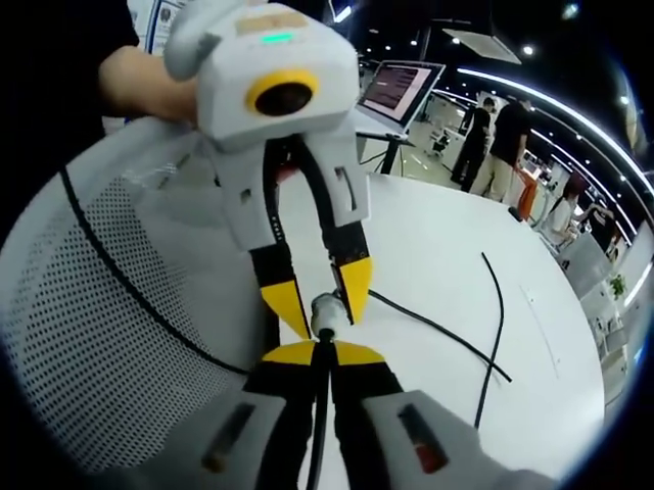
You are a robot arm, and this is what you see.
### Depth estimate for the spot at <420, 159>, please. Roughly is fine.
roughly 354 cm

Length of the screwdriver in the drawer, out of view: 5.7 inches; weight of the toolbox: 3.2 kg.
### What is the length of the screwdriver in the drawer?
The screwdriver in the drawer is 5.7 inches long.

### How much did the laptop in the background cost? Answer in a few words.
Can't tell from the photo.

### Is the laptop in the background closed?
No, the laptop is open.

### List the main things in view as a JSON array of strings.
["grippers with yellow-tipped jaws", "small grey-white fitting", "black cables", "white table", "white mesh basket", "laptop", "people", "ceiling lights"]

